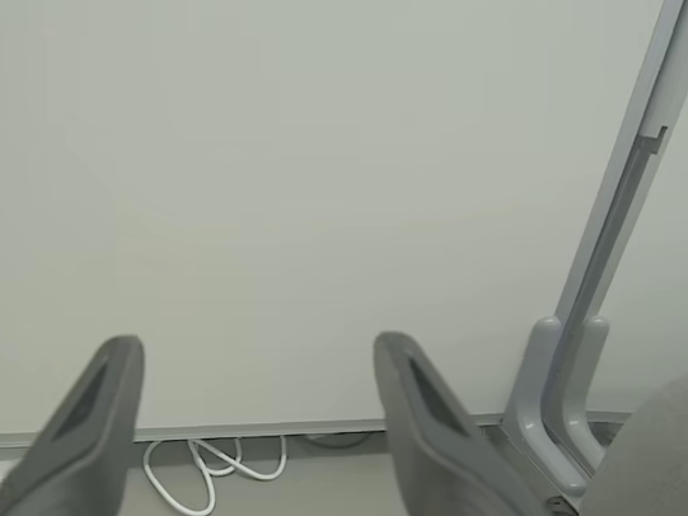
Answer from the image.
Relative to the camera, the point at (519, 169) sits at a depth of 77.1 centimeters.
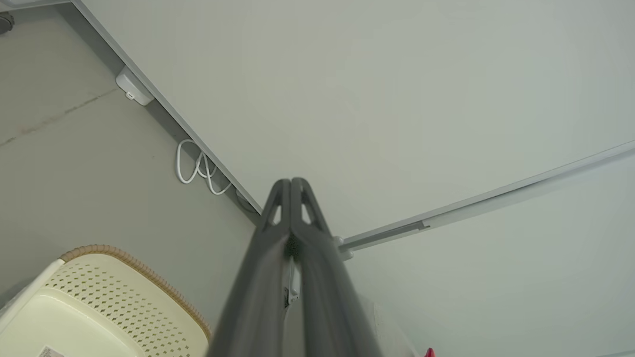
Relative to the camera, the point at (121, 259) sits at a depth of 37.5 centimeters.
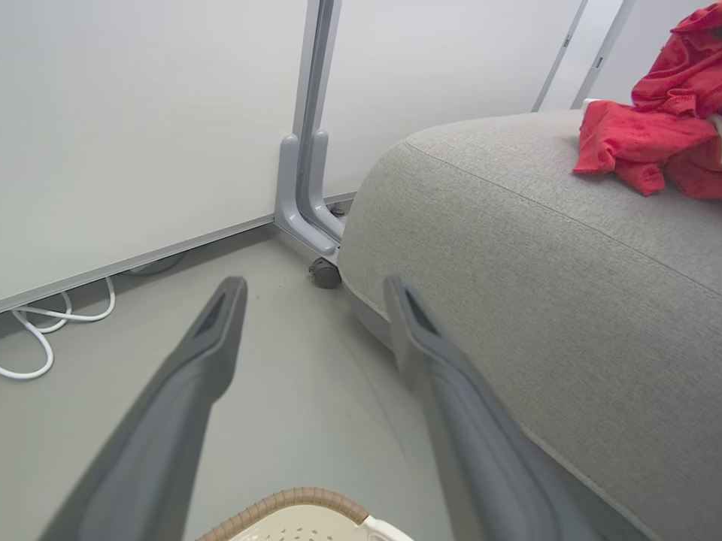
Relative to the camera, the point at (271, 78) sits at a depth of 56.9 centimeters.
